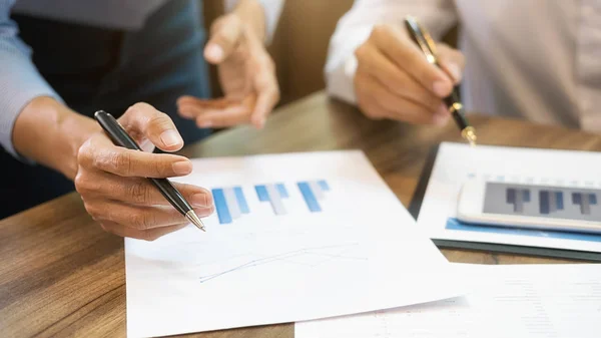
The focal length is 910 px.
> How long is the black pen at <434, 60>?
13 cm.
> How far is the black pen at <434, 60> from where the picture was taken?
80 cm.
